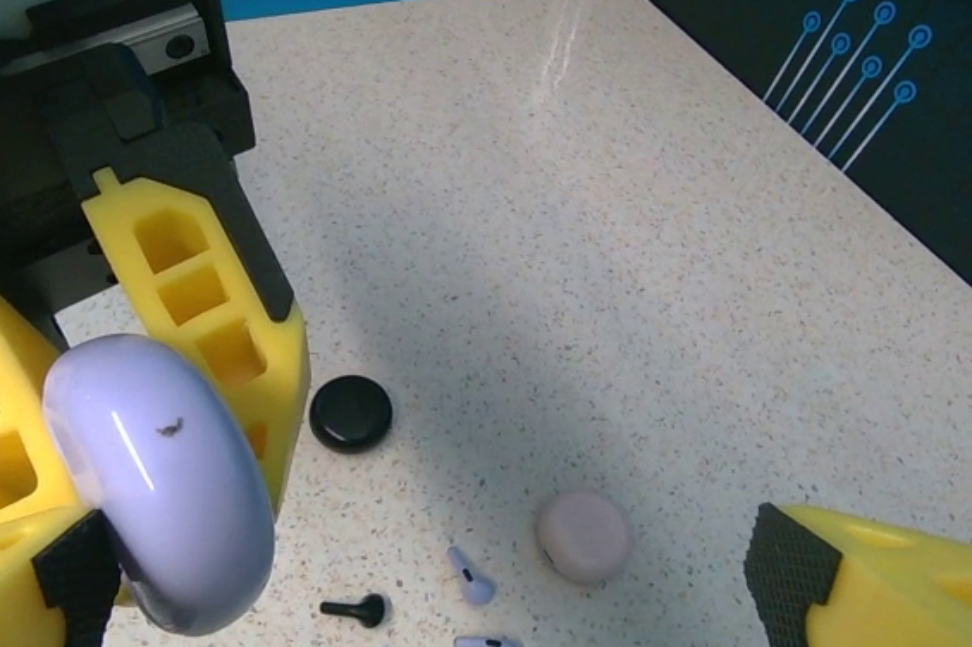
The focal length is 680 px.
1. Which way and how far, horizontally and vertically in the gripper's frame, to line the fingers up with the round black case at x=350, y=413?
left by 4.5 cm, then down by 16.5 cm
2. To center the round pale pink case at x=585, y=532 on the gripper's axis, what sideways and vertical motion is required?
right by 8.5 cm, then down by 20.4 cm
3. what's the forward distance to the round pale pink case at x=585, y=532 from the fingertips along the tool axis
roughly 19.8 cm
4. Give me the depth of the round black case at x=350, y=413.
roughly 39.1 cm
